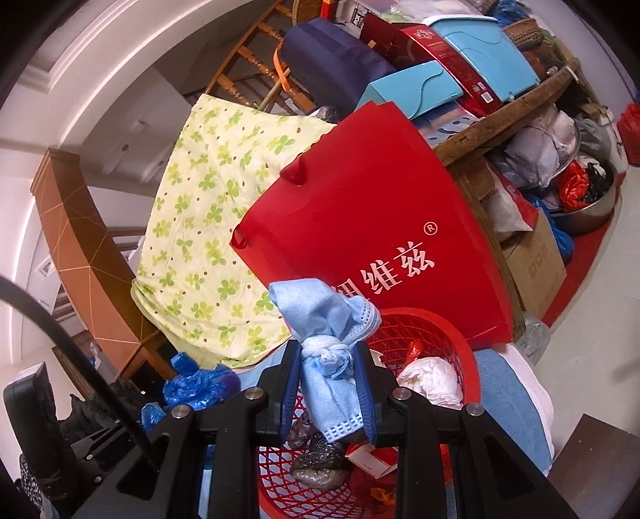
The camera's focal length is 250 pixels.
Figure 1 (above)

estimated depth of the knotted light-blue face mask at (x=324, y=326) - 12 centimeters.
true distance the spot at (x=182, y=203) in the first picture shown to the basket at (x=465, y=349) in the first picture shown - 141 centimeters.
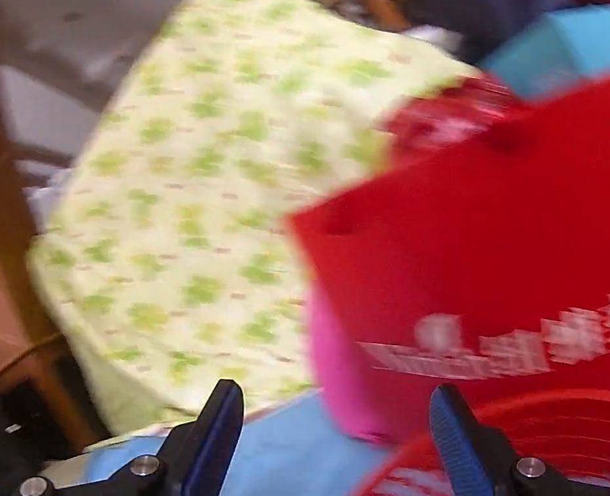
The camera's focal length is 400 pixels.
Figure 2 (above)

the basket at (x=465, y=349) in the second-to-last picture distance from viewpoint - 15 centimeters.
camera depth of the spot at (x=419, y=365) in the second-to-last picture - 19 centimeters.
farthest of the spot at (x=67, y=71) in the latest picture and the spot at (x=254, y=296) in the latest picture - The spot at (x=67, y=71) in the latest picture.
